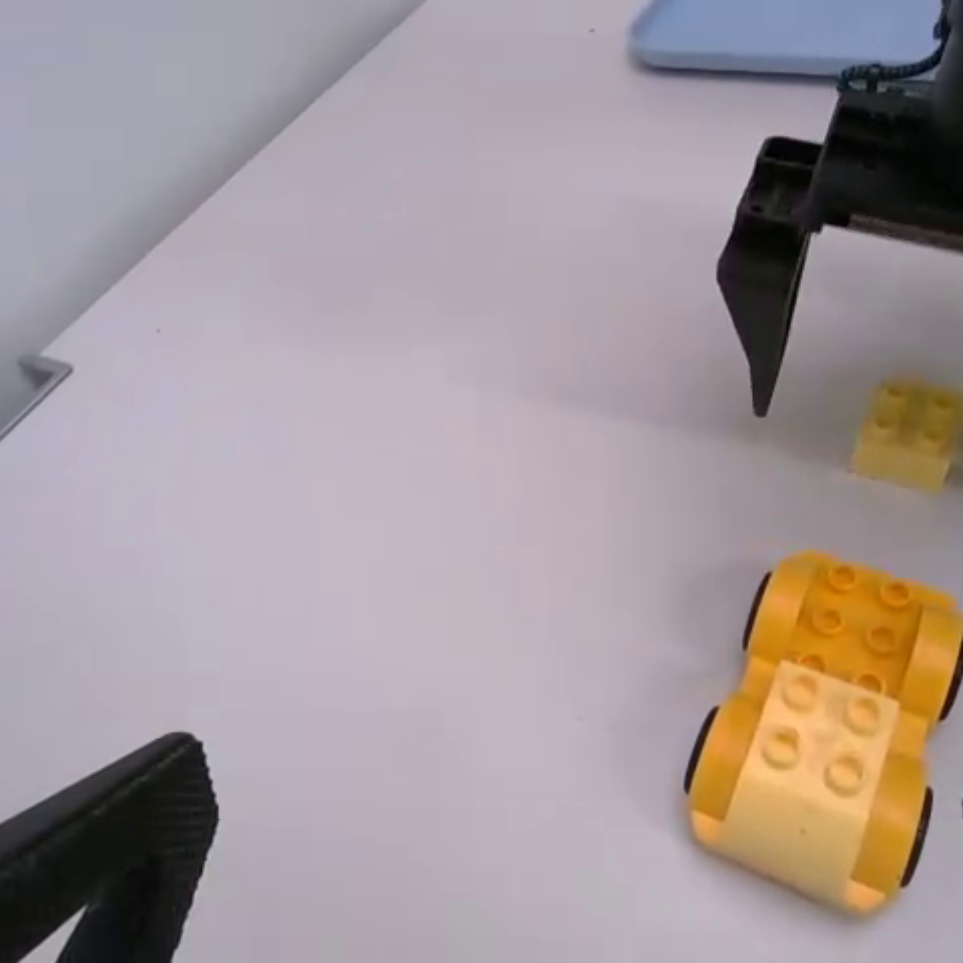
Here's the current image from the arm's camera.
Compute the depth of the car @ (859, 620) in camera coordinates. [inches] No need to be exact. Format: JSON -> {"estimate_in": 9}
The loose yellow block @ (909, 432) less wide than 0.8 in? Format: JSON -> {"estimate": false}
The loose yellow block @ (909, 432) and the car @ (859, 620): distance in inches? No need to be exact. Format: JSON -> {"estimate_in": 3}
